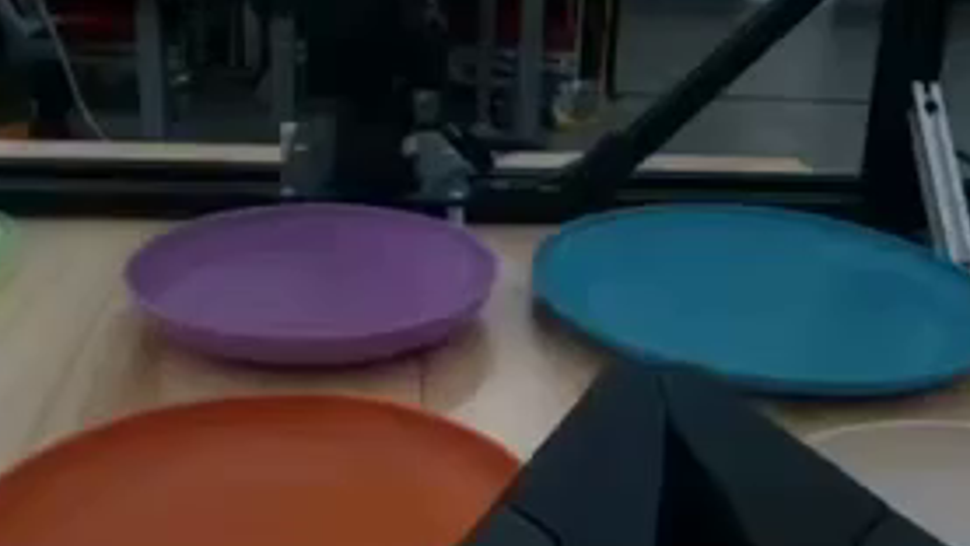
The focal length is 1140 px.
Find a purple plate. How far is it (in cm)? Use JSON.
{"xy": [299, 285], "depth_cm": 64.6}
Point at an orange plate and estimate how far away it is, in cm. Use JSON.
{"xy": [229, 516], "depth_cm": 42.8}
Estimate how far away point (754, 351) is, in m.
0.60
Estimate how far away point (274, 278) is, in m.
0.65
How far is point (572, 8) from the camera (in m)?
3.83
